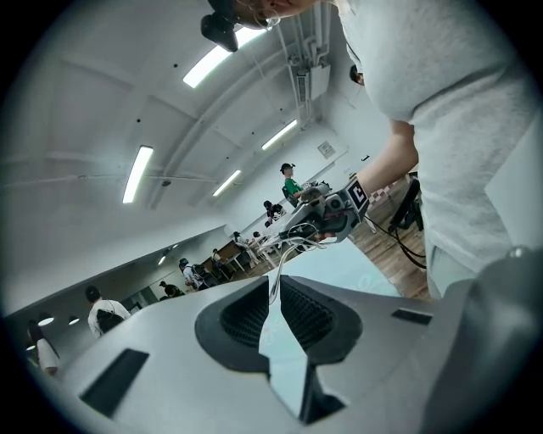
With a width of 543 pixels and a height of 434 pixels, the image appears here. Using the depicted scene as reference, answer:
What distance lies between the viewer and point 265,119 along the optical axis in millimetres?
3216

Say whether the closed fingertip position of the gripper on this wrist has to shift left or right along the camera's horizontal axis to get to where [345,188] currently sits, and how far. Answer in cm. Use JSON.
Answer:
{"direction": "right", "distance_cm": 12.8}

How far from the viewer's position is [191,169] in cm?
308.7

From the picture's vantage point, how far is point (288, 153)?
4633 millimetres

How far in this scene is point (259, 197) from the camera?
5038mm

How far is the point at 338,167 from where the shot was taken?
169.36 inches

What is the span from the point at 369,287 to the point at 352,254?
9.23 inches

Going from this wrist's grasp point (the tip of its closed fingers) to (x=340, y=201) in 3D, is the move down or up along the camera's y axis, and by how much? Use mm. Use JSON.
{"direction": "up", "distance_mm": 79}

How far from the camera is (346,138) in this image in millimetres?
3747

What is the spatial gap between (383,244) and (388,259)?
1.054 feet

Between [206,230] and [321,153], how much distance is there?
508.4 cm

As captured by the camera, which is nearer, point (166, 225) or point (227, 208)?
point (166, 225)

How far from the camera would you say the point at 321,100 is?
3.235 m

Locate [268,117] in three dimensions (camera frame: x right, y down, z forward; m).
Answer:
(-0.151, -2.840, 3.199)

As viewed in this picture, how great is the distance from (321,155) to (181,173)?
4.666 m

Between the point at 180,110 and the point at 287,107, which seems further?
the point at 287,107

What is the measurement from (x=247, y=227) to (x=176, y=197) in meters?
2.884

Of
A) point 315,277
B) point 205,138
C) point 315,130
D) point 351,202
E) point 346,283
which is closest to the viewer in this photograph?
point 351,202

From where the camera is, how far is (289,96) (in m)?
2.780

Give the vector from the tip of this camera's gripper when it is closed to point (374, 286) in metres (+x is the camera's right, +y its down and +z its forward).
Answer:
(0.285, 0.157, 0.177)

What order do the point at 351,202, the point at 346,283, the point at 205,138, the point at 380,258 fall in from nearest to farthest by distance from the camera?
the point at 351,202
the point at 346,283
the point at 380,258
the point at 205,138

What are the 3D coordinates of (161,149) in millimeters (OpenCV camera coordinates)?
(-2323, -1358, 1981)

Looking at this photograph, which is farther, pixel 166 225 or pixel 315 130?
pixel 315 130

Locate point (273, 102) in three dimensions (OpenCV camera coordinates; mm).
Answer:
(-3, -2992, 2747)

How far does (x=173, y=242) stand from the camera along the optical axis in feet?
9.668

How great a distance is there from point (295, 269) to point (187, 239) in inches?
149.92

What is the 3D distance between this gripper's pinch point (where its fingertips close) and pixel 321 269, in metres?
0.590
